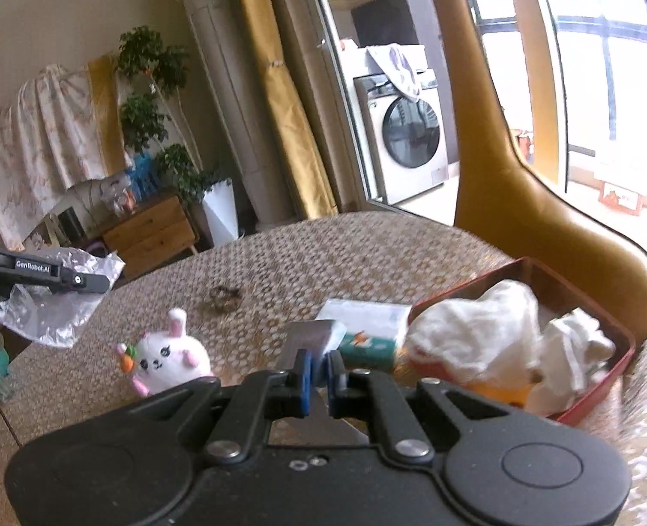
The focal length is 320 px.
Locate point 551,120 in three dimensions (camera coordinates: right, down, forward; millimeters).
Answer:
(617, -399, 640)

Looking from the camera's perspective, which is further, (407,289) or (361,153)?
(361,153)

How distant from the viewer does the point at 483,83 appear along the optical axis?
1.927 feet

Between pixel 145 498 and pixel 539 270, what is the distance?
1.273 ft

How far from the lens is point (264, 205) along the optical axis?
1.863 m

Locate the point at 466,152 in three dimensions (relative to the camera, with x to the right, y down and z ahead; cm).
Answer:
(36.1, -28.3, 71.8)

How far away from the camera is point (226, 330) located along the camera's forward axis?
45.5 cm

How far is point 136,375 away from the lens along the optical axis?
31.0 cm

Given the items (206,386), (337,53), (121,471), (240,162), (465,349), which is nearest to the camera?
(121,471)

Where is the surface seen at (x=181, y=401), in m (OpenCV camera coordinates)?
(-0.039, 0.037, 0.075)

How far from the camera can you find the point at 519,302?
0.824 feet

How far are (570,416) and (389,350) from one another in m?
0.196

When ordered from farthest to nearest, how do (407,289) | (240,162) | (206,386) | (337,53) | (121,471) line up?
(240,162) > (337,53) > (407,289) > (206,386) > (121,471)

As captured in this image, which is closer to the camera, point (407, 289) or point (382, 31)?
point (407, 289)

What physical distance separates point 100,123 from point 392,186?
1.811m

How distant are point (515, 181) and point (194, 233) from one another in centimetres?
164.0

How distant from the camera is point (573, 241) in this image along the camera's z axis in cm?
50.6

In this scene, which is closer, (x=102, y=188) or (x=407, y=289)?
(x=407, y=289)

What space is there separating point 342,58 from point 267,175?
77.7 cm

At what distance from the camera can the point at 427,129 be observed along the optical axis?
6.018ft

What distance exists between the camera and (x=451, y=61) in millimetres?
612

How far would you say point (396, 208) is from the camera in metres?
1.528

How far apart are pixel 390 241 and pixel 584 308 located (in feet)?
1.167
